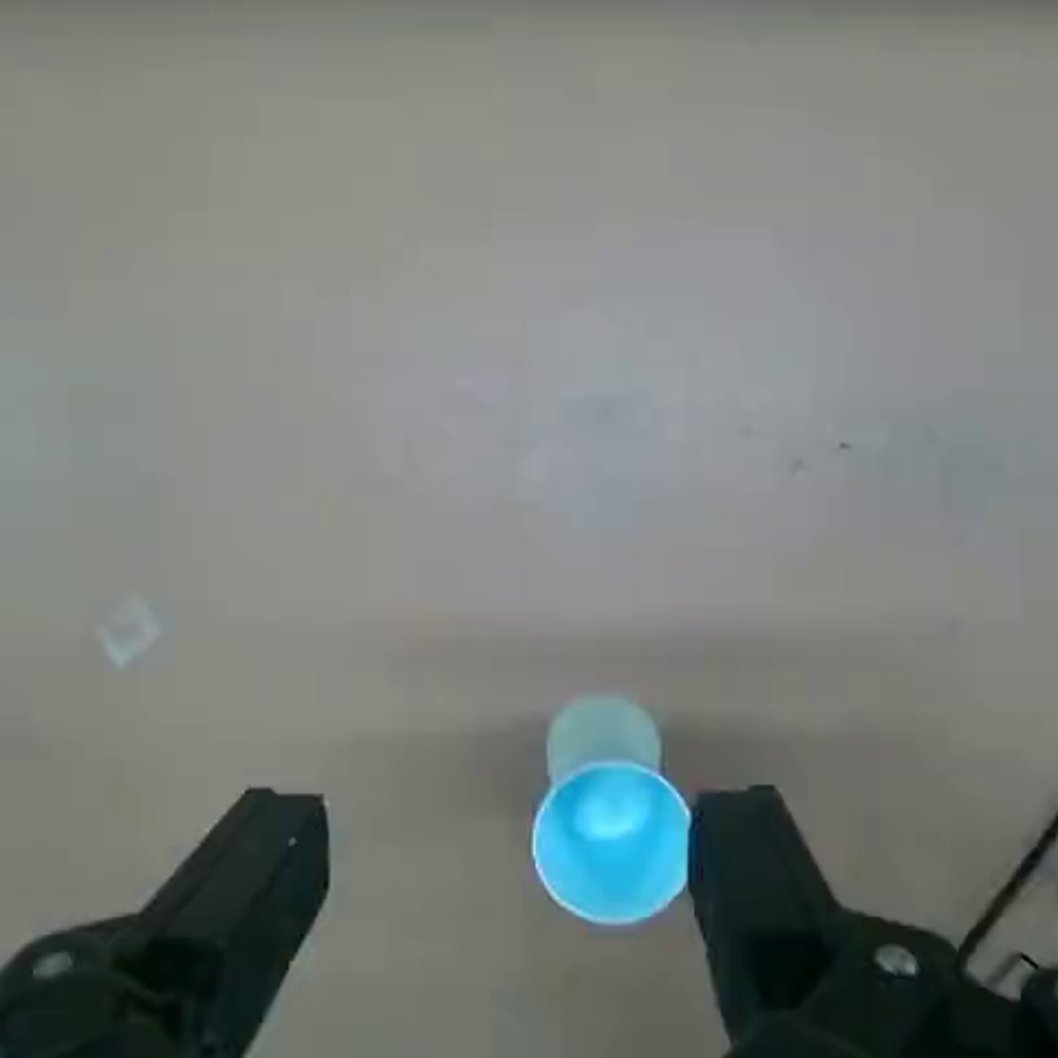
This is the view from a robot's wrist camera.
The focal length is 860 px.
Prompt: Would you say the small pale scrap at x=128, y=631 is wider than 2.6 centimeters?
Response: Yes

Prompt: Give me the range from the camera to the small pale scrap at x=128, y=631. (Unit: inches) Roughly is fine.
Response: About 22 inches

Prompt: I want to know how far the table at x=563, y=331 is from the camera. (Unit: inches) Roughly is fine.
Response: About 22 inches

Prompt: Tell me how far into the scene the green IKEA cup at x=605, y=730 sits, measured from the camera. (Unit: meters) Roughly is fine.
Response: About 0.50 meters

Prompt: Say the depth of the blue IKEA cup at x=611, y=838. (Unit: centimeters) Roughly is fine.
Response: About 49 centimeters

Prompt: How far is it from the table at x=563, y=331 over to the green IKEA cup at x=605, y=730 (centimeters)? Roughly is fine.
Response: About 25 centimeters

